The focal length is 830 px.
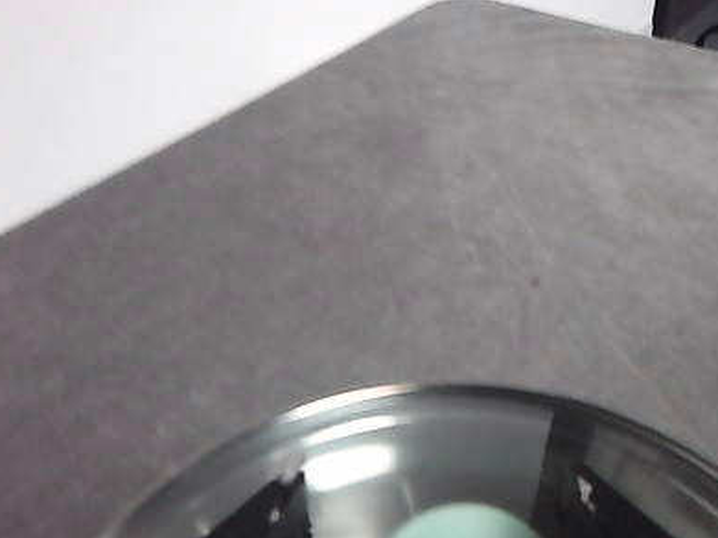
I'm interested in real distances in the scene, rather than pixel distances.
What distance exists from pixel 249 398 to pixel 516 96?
36.1 cm

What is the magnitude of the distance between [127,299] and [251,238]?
8.2cm

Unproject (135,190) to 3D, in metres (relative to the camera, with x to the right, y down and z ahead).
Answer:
(-0.144, -0.050, 0.559)

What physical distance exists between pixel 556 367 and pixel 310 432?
23.1cm

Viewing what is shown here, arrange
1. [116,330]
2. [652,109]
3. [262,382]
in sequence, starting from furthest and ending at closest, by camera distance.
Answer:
[652,109]
[116,330]
[262,382]

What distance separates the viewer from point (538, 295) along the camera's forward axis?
0.456 metres

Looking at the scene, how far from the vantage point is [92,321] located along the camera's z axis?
1.495 feet

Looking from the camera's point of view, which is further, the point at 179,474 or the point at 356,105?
the point at 356,105

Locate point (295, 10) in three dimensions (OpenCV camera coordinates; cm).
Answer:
(-4.8, -20.1, 66.4)

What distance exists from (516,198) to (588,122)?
4.80 inches

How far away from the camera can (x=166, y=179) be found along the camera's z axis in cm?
56.9

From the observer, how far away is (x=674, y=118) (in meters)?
0.611

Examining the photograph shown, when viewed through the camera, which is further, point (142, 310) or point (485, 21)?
point (485, 21)

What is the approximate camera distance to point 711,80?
0.659 m

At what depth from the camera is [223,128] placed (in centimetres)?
62.4

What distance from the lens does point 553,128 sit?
607 mm

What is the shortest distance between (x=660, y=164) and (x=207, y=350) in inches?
13.03

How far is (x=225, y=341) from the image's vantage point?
0.437 m

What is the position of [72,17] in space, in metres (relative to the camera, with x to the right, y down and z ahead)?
(-0.167, -0.148, 0.517)

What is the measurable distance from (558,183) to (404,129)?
0.127m

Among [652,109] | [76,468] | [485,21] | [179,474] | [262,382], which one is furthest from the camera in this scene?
[485,21]

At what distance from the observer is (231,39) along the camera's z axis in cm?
62.2
